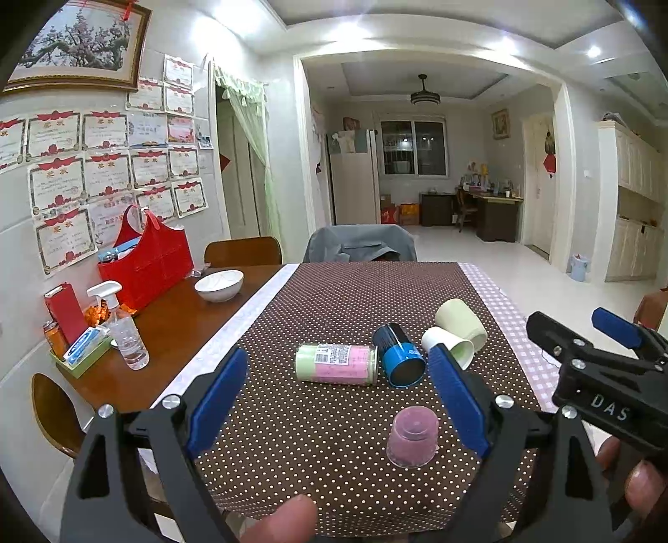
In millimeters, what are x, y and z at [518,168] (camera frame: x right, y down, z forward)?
(2965, -1808, 3089)

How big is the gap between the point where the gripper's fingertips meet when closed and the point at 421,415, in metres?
0.210

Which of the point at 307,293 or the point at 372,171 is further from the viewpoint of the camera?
the point at 372,171

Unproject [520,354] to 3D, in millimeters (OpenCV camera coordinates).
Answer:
(377, 152, 409)

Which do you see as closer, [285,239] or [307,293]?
[307,293]

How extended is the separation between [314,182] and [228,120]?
3.743ft

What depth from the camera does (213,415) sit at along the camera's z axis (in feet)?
0.246

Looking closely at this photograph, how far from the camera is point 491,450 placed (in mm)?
51

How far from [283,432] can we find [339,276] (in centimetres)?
59.2

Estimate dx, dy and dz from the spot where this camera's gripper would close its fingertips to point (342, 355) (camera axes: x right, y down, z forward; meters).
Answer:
(0.011, 0.084, 0.263)

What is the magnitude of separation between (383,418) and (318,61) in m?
3.070

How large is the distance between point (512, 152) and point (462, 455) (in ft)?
15.327

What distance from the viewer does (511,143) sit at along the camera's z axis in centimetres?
311.0

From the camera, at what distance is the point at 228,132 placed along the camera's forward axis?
2.090 m

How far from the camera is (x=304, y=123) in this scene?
86.99 inches

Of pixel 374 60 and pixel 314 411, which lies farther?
pixel 374 60

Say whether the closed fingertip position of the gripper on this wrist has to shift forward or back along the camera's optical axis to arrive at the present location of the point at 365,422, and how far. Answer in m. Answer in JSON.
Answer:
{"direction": "forward", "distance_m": 0.207}

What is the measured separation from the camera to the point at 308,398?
15.40 inches

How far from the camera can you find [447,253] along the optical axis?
3150 mm

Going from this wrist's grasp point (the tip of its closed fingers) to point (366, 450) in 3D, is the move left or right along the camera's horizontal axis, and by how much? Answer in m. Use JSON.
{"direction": "right", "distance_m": 0.043}

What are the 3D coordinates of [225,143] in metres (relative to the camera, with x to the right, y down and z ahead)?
(-1.097, -1.365, 2.136)

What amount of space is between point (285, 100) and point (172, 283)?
2205mm

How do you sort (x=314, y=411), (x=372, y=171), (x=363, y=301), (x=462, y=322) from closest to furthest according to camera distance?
(x=314, y=411) → (x=462, y=322) → (x=363, y=301) → (x=372, y=171)

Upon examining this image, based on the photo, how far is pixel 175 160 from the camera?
1.102m

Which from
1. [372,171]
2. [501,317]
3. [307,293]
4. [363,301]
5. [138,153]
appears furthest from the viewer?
[372,171]

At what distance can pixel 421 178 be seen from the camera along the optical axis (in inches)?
183.39

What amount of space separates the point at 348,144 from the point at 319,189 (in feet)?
4.456
